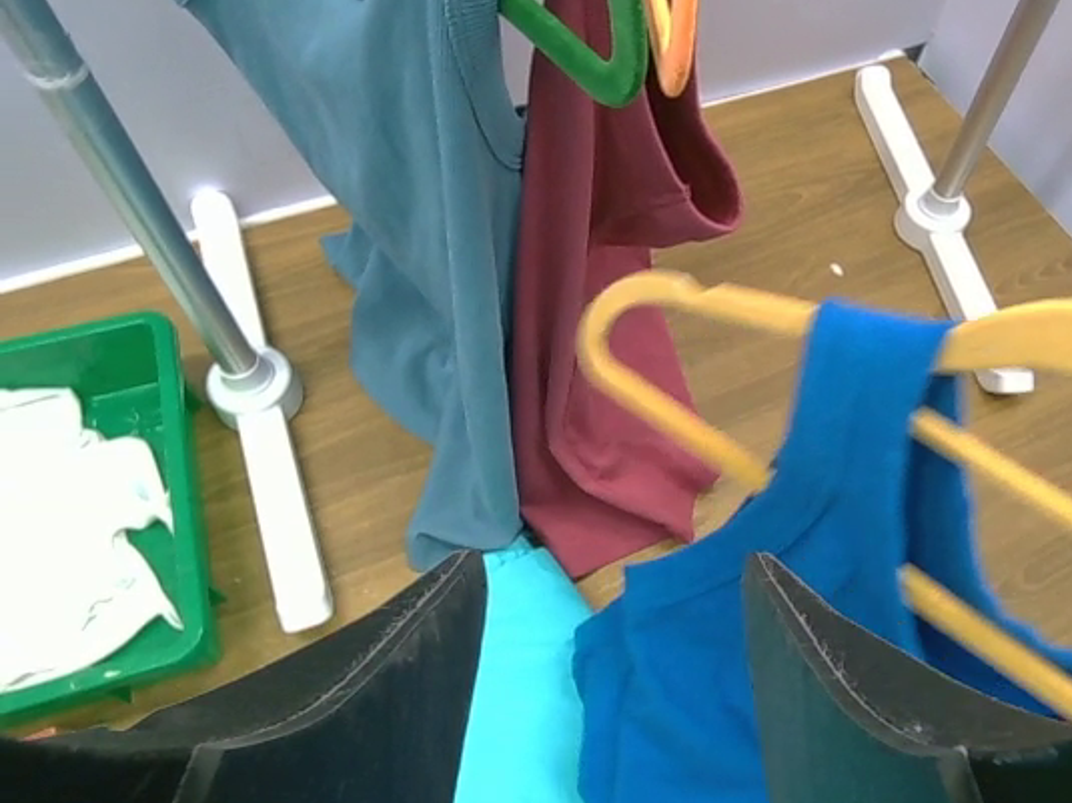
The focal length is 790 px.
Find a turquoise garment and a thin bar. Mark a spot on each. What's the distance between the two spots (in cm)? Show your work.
Turquoise garment: at (381, 75), depth ≈ 32.1 cm
Thin bar: at (55, 69), depth ≈ 32.9 cm
Gap in the image plane ≈ 14.1 cm
Depth gap = 32.9 − 32.1 = 0.8 cm
Total distance = √(gap in the image plane² + depth gap²) = √(14.1² + 0.8²) = 14.1 cm
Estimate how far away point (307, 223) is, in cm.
64.2
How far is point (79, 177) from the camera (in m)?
0.565
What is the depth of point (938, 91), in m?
0.784
